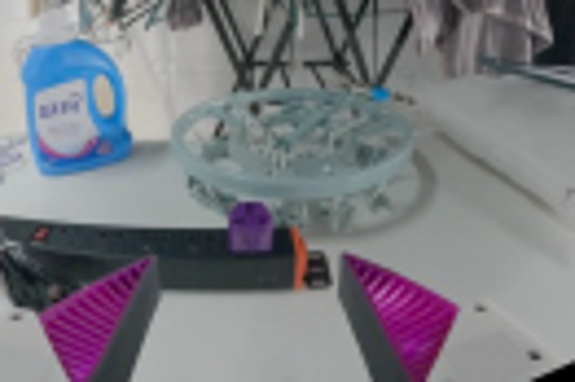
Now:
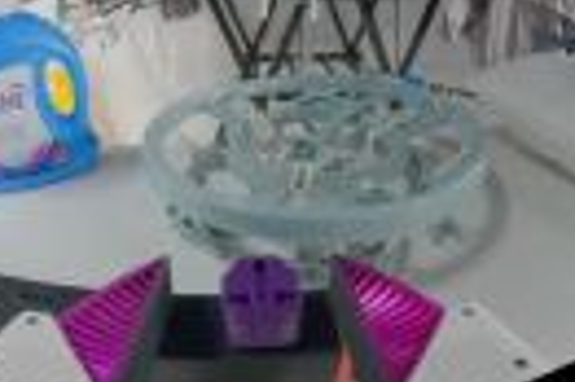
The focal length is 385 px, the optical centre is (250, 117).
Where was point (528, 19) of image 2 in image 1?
[497, 35]
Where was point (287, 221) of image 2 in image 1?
[267, 185]
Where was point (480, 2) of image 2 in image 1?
[452, 20]
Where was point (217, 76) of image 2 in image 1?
[214, 77]
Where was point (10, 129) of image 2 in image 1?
[67, 127]
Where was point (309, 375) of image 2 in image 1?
[278, 275]
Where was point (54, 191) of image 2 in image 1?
[99, 172]
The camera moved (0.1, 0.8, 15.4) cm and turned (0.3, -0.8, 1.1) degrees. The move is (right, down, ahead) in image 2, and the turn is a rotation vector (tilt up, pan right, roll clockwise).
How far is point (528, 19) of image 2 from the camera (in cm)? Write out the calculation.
Match in image 1: (497, 35)
Lens distortion: too large to triangulate
Depth by eye ~ 85.4 cm
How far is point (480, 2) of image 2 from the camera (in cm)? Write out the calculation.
Match in image 1: (452, 20)
Lens distortion: too large to triangulate
Depth by eye ~ 85.1 cm
